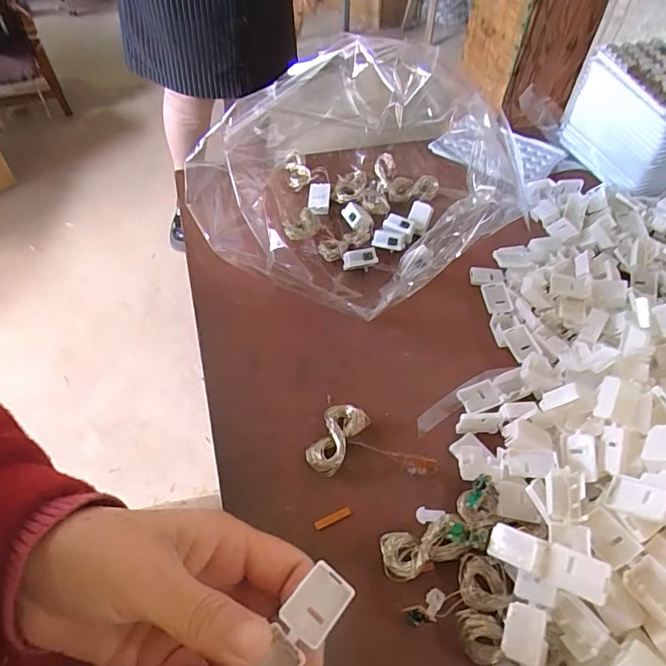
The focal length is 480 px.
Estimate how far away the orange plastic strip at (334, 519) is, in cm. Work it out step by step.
Edge pixels: (314, 528), (350, 510)
True size ~ 2.4 cm
Apparent size = sqrt((350 - 314)**2 + (528 - 510)**2) = 40 px
Depth = focal length * true size / apparent size = 480 * 2.4 / 40 = 28.8 cm
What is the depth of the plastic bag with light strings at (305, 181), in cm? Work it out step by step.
Edge pixels: (227, 263), (478, 96)
True size ~ 25.7 cm
Apparent size = sqrt((478 - 227)**2 + (263 - 96)**2) = 301 px
Depth = focal length * true size / apparent size = 480 * 25.7 / 301 = 41.0 cm
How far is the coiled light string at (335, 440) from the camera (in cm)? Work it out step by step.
Edge pixels: (355, 406), (312, 469)
True size ~ 4.9 cm
Apparent size = sqrt((355 - 312)**2 + (469 - 406)**2) = 76 px
Depth = focal length * true size / apparent size = 480 * 4.9 / 76 = 30.9 cm
